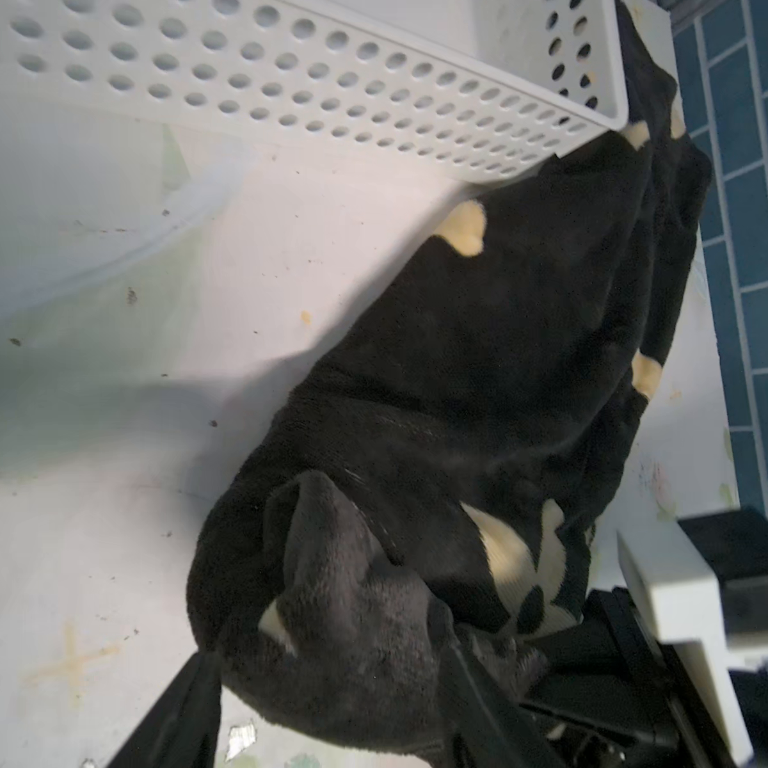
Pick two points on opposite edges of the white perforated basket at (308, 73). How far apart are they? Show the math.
True size ≈ 29.4 cm
Edges: (17, 91), (624, 91)
Size in the image = 624 - 17 = 607 px
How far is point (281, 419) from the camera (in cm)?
19.9
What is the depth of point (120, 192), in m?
0.19
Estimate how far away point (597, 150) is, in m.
0.29
